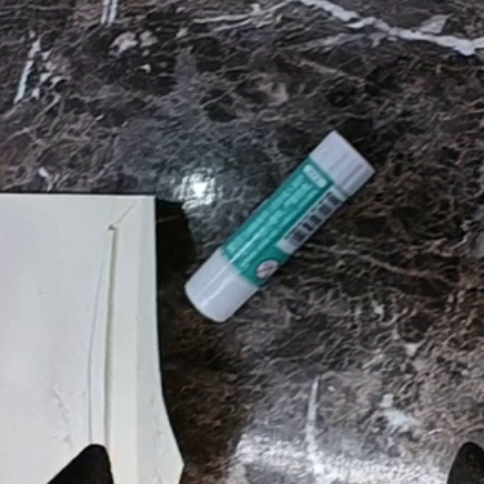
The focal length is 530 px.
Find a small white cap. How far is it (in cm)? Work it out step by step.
Location: (217, 289)
Opposite edges: (199, 269), (237, 309)
Apparent size = √((237 − 199)² + (309 − 269)²) = 55 px
Real size ≈ 2.2 cm
Depth = focal length × real size / apparent size = 530 × 2.2 / 55 = 21.2 cm
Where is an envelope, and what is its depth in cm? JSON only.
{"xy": [69, 260], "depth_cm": 25.3}
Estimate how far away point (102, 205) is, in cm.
25.0
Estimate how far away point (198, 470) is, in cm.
22.6
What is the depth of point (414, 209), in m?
0.209
